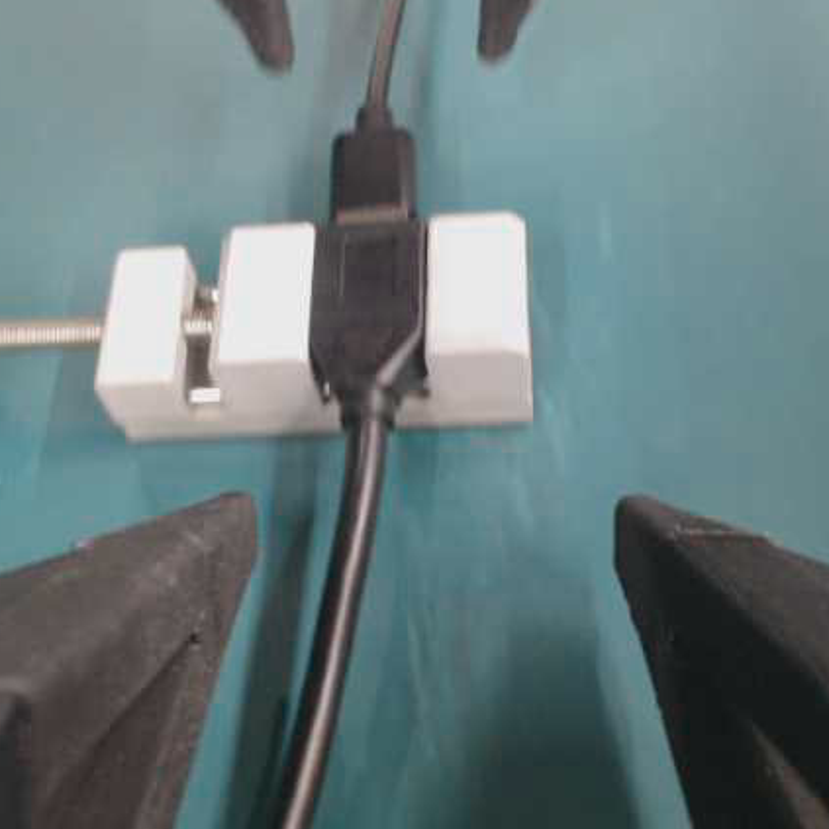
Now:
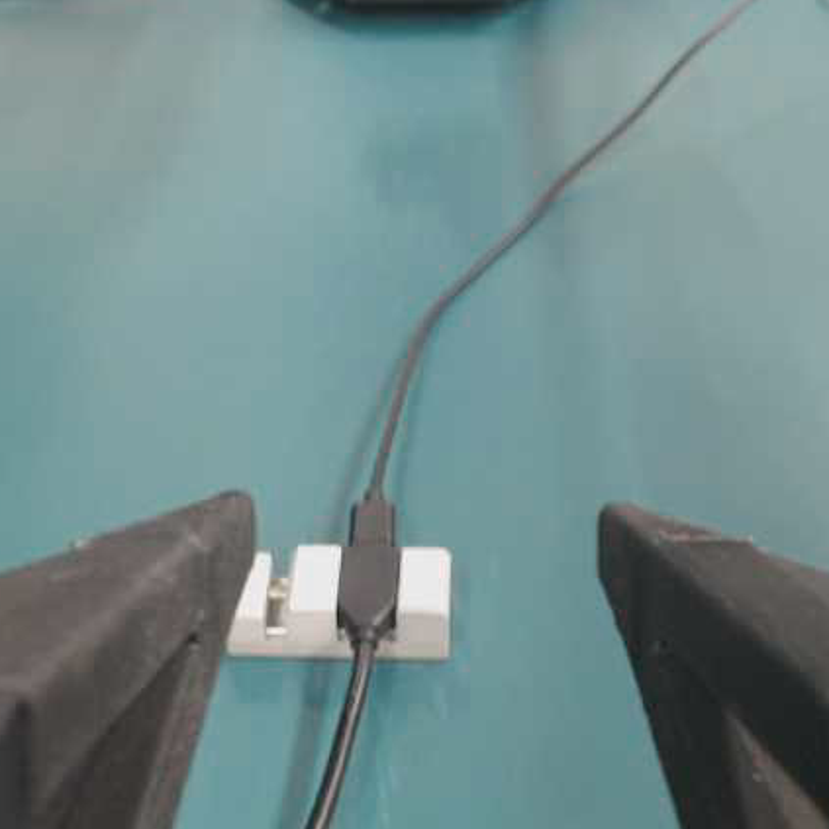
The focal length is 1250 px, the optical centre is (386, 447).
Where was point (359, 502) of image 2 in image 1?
[348, 132]
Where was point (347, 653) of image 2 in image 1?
[338, 428]
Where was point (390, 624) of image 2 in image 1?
[416, 372]
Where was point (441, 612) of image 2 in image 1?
[513, 344]
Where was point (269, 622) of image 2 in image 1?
[192, 381]
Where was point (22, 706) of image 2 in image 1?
on the gripper
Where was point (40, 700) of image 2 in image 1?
on the gripper
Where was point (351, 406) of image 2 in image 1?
out of view
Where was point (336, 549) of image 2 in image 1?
[305, 235]
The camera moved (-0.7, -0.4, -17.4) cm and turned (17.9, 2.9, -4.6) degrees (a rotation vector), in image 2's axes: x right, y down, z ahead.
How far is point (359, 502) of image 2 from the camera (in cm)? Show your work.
Match in image 1: (348, 132)
Lens distortion: small
With the camera's turn undone = (348, 132) rotated by (-17.9, -2.9, 4.6) degrees = (295, 524)
Shift in x = 295 − 359 = -64 px
Pixels from centre = 295 − 386 = -91 px
Depth = (focal length × move right − pixels from centre × move ahead) / shift = (1250 × (-0.7) − (-91) × (-17.4)) / (-64) = (-875 − 1583.4) / (-64) = -2458.4 / (-64) = 38.4 cm
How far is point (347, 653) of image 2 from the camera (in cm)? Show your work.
Match in image 1: (338, 428)
Lens distortion: small
With the camera's turn undone = (338, 428) rotated by (-17.9, -2.9, 4.6) degrees = (256, 823)
Shift in y = 823 − 653 = 170 px
Pixels from centre = 823 − 447 = 376 px
Depth = (focal length × move down − pixels from centre × move ahead) / shift = (1250 × (-0.4) − 376 × (-17.4)) / 170 = (-500 − (-6542.4)) / 170 = 6042.4 / 170 = 35.5 cm
